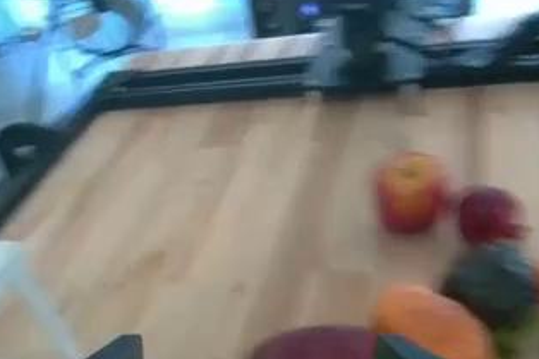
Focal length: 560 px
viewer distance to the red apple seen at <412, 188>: 17.2 inches.
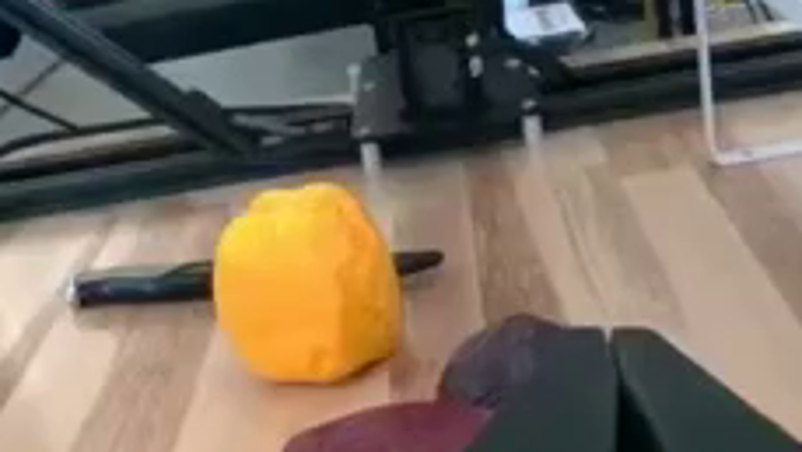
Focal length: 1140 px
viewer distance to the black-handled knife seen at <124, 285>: 23.6 inches.
